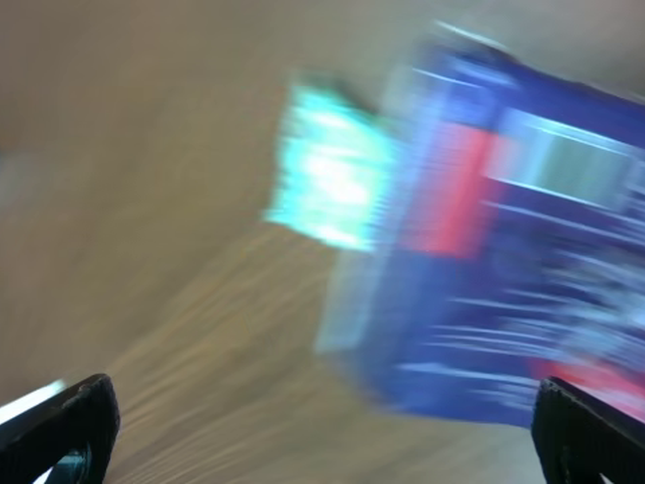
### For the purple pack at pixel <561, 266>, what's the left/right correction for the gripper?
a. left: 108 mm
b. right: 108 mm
b

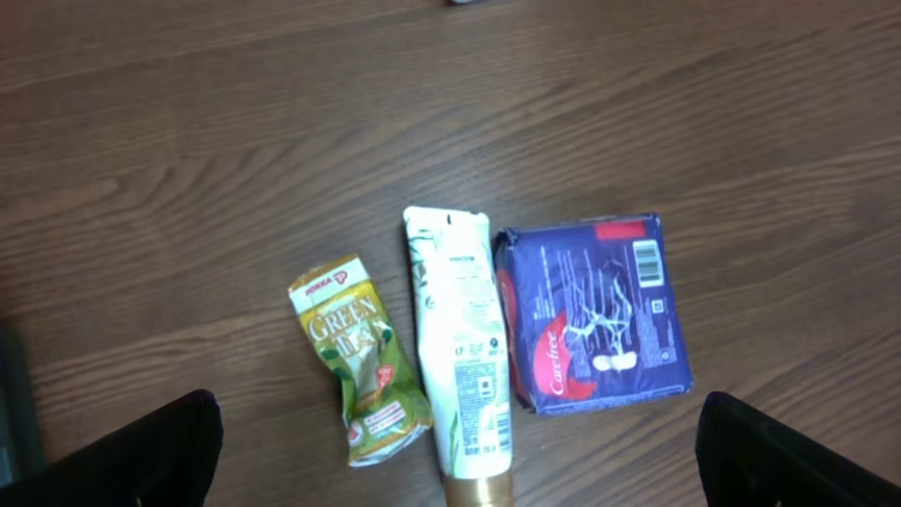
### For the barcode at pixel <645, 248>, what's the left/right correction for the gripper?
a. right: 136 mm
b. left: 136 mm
a

